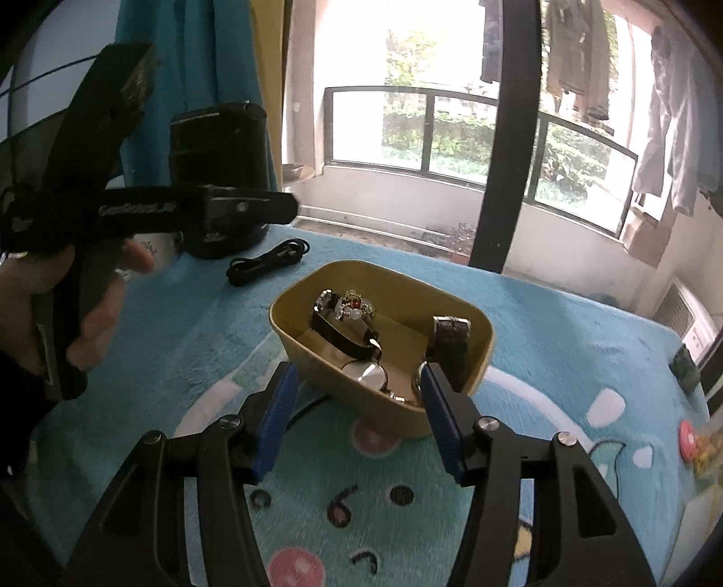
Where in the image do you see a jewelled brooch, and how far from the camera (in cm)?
(355, 307), 24.5 cm

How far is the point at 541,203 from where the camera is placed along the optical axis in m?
1.432

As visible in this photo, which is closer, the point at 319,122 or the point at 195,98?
the point at 195,98

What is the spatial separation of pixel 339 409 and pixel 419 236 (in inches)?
69.50

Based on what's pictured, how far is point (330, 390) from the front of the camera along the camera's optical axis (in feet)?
0.650

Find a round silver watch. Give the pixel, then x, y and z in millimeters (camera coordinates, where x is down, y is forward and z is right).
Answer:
[368,375], at (57, 206, 8)

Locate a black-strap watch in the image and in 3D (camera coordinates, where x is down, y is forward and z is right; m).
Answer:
[346,342], at (0.034, 0.218, -0.010)

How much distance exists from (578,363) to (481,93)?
172.2 cm

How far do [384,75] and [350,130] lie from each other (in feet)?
1.612

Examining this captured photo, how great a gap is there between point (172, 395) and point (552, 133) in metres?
1.968

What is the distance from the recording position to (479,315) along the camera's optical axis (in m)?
0.206

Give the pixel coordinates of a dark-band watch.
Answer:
(447,339)

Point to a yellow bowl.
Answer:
(478,361)

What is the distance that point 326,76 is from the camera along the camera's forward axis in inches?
59.76

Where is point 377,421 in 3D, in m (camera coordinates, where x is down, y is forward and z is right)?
(0.084, 0.178, 0.013)

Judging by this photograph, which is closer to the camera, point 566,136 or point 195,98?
point 195,98

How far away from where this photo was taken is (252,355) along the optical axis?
0.777 ft

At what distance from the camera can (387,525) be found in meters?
0.127

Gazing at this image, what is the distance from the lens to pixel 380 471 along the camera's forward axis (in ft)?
0.519

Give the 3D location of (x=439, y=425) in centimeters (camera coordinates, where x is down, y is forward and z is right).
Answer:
(4.5, 8.9, 2.9)

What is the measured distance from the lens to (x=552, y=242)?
143.9 cm

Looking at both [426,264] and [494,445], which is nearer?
[494,445]
